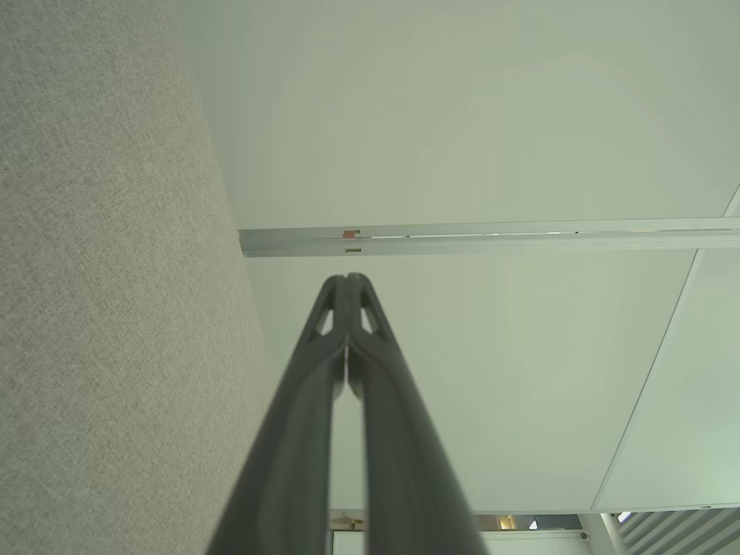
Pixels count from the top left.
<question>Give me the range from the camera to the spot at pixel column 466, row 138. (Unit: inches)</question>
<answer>About 26.1 inches.</answer>
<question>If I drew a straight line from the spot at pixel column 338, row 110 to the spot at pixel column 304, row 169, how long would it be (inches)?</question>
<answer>4.9 inches</answer>
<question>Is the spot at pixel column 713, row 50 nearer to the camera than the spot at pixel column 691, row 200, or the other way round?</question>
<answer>The spot at pixel column 713, row 50, it seems.</answer>
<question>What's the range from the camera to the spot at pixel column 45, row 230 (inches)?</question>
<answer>Looks like 6.1 inches.</answer>
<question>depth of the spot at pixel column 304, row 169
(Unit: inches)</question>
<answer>I'd say 27.3 inches.</answer>
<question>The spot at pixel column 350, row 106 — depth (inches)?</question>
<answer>Roughly 24.8 inches.</answer>
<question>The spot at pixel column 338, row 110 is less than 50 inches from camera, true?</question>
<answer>yes</answer>
